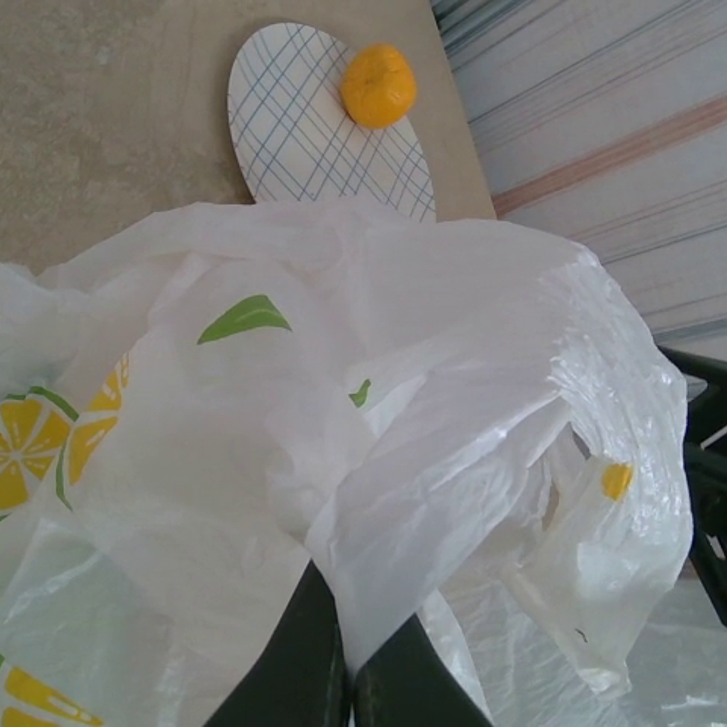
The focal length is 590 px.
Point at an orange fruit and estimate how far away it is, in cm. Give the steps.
Position in the image: (379, 87)
Endpoints: (360, 52), (395, 121)
Size in the image = √((395 − 360)² + (121 − 52)²) = 77 px
Physical size ≈ 6.7 cm
Depth = focal length × physical size ÷ size in the image = 590 × 6.7 ÷ 77 = 51.3 cm
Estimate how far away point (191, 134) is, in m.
0.421
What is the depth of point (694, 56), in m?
0.620
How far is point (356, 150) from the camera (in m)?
0.548
